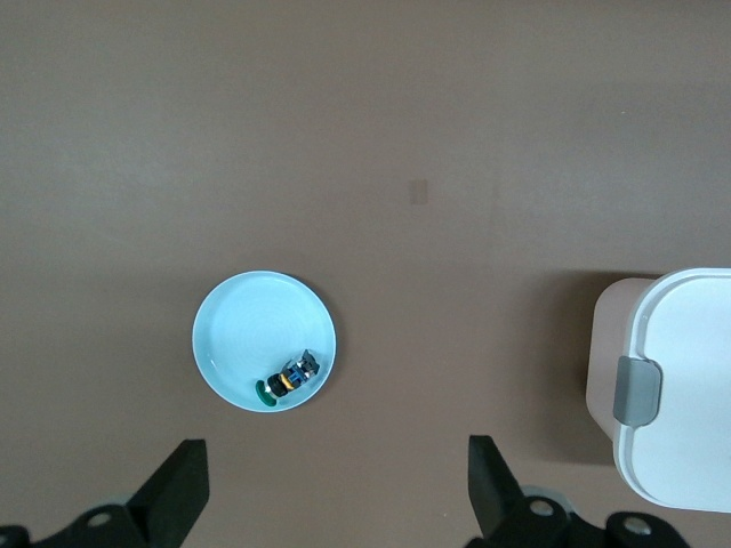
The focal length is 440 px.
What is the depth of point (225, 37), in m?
0.536
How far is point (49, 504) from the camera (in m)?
0.620
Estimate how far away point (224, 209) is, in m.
0.562
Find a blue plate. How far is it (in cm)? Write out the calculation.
Position in the image: (257, 322)
Edge pixels: (193, 341), (335, 341)
Apparent size = 335 - 193 = 142 px
True size ≈ 18.3 cm
Distance = focal length × true size / apparent size = 440 × 18.3 / 142 = 56.7 cm
